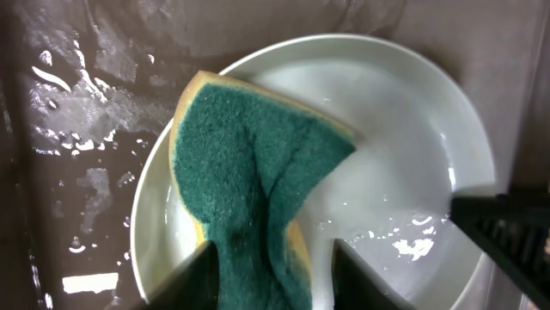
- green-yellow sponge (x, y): (259,184)
